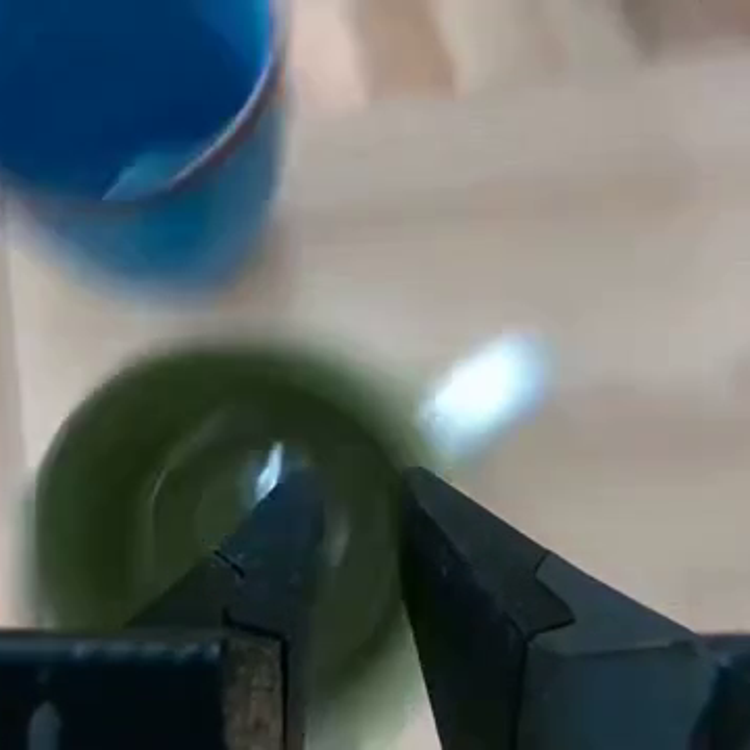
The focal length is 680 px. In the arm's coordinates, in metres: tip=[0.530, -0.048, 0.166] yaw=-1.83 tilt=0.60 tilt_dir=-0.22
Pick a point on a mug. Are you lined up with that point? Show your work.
Mug: pixel (101, 101)
Where the gripper would land if it went straight down: (349, 527)
Offset right in the image ≈ -0.064 m
Offset up in the image ≈ 0.103 m
Image right, in the arm's axes = (cos(yaw), sin(yaw)) = (cos(-1.83), sin(-1.83)) = (-0.256, -0.967)
Image up, in the arm's axes = (-sin(yaw), cos(yaw)) = (0.967, -0.256)
Move = offset right × image right + offset up × image up = -0.064 × (-0.256, -0.967) + 0.103 × (0.967, -0.256) = (0.116, 0.036) m
Target = tip + move = (0.530, -0.048) + (0.116, 0.036) = (0.646, -0.012) m
Length of the move = √(0.116² + 0.036²) = 0.121 m
Lined up (within 0.02 m)? 0.121 ≥ 0.02, so no
